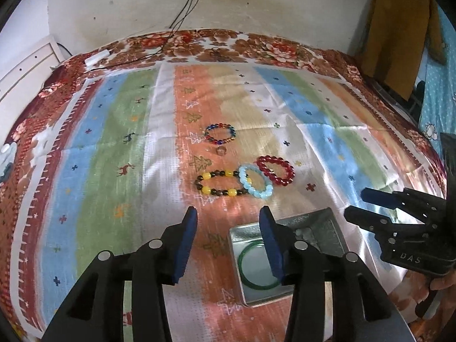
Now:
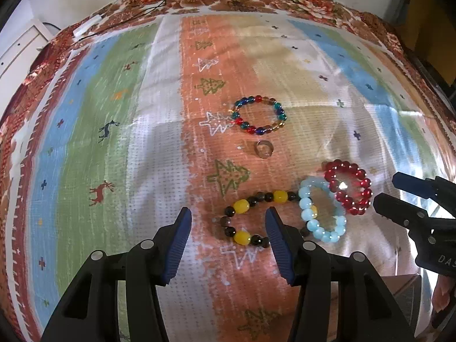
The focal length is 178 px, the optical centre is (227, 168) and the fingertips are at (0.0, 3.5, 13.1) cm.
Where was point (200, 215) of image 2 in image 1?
[184, 179]
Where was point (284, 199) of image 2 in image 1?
[231, 175]
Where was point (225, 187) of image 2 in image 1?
[198, 168]
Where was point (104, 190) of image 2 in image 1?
[128, 168]
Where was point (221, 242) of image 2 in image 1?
[195, 192]
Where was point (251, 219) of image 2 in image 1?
[211, 182]
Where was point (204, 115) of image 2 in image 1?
[188, 134]
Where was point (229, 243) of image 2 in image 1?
[199, 193]
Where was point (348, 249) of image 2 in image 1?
[276, 204]
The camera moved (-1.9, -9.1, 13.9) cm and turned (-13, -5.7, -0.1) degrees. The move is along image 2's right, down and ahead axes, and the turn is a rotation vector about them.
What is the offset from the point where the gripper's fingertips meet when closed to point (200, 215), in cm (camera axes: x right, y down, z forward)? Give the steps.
Same point in image 1: (184, 179)
Lens distortion: small
With the camera's turn undone = (184, 179) rotated by (13, 5.7, 0.1) degrees = (202, 138)
Shift in y = 138 − 215 = -77 px
Pixels from centre = 138 − 168 = -30 px
Depth = (focal length × move down − pixels from centre × move ahead) ÷ shift = (178 × (-9.1) − (-30) × 13.9) ÷ (-77) = (-1619.8 − (-417)) ÷ (-77) = -1202.8 ÷ (-77) = 15.6 cm
Right of the camera ≈ -2.5 cm
Down from the camera ≈ 4.3 cm
Offset = (right, down, depth) − fingertips = (-2.5, 4.3, 15.6) − (0.0, 3.5, 13.1) = (-2.5, 0.8, 2.5) cm
Would closing now pinch that exact spot? no
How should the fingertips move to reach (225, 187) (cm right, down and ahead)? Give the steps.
Same point in image 1: (198, 168)
Lens distortion: small
With the camera's turn undone = (198, 168) rotated by (13, 5.7, 0.1) degrees = (216, 127)
Shift in y = 127 − 187 = -60 px
Pixels from centre = 127 − 168 = -41 px
Depth = (focal length × move down − pixels from centre × move ahead) ÷ shift = (178 × (-9.1) − (-41) × 13.9) ÷ (-60) = (-1619.8 − (-569.9)) ÷ (-60) = -1049.9 ÷ (-60) = 17.5 cm
Right of the camera = (x − centre x) × depth ÷ focal length = (225 − 227) × 17.5 ÷ 178 = -0.2 cm
Down from the camera = (y − centre y) × depth ÷ focal length = (187 − 168) × 17.5 ÷ 178 = 1.9 cm
Offset = (right, down, depth) − fingertips = (-0.2, 1.9, 17.5) − (0.0, 3.5, 13.1) = (-0.2, -1.6, 4.4) cm
Would closing now pinch that exact spot? no
